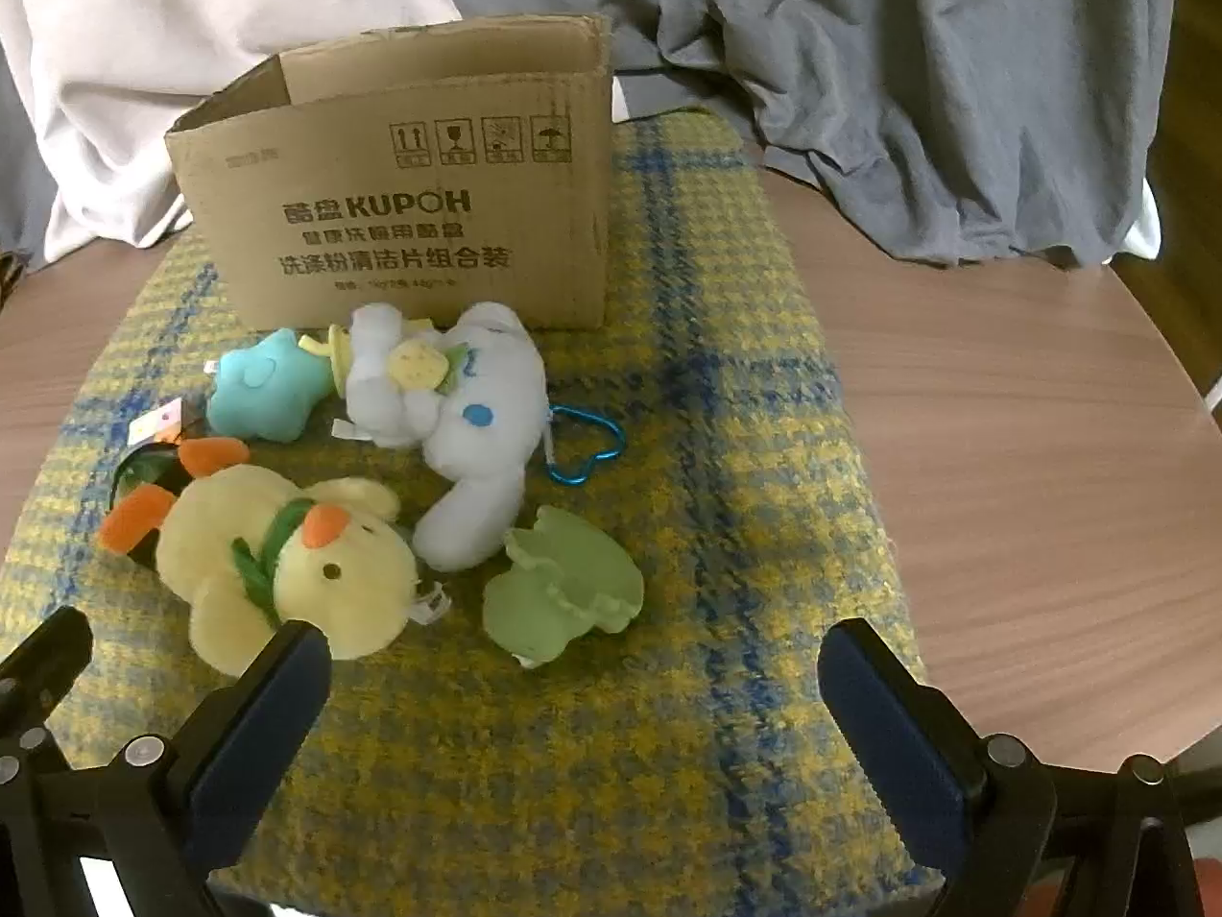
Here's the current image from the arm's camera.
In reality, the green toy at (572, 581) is 6.0 centimetres wide.
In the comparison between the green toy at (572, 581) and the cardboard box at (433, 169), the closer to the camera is the green toy.
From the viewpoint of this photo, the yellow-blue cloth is 19.4 centimetres away.
